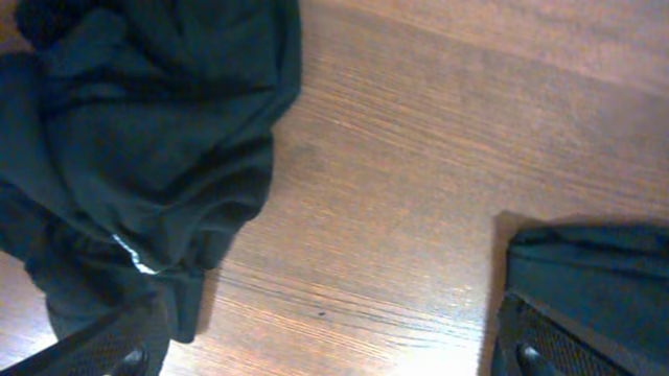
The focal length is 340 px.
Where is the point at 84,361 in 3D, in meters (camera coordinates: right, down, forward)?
(-0.048, 0.033, 0.064)

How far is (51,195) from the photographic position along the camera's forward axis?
0.22 m

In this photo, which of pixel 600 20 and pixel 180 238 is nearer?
pixel 180 238

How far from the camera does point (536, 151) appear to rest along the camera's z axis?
29.4 cm

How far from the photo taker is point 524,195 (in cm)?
29.6

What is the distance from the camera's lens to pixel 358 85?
0.30 meters

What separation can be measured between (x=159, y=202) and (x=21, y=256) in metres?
0.19

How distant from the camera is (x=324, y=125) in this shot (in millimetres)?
300

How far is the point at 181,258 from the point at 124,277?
6.7 centimetres

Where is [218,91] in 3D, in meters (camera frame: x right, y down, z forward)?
(-0.094, -0.078, 0.271)

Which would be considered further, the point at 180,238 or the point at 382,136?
the point at 382,136

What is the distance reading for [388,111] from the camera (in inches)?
11.72

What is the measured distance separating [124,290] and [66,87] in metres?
0.16

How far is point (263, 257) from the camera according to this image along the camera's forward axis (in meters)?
0.30

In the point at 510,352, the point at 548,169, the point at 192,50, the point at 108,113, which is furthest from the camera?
the point at 548,169

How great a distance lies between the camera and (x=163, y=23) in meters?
0.27

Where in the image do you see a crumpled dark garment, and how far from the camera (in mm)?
[145, 136], 230 mm

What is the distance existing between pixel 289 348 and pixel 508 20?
35.0 centimetres
